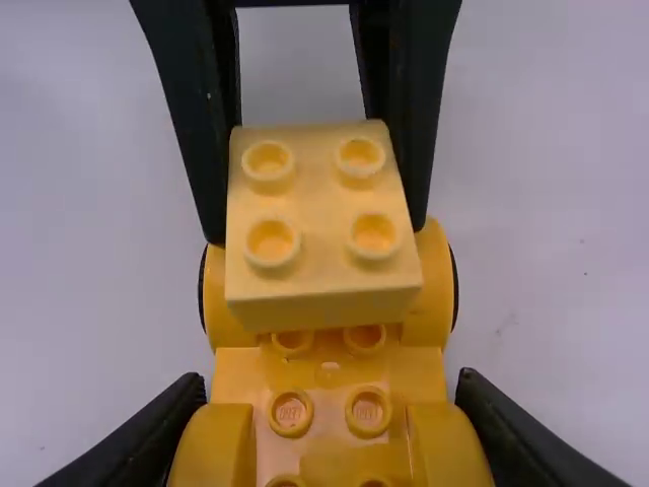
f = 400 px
The image puts the pale brick at (322,219) at a depth of 0.072 m.
Looking through the camera, pixel (357,289) is about 0.066 m away.
Taking depth into account, pixel (394,197) and the pale brick at (322,219) are 0.014 m apart.
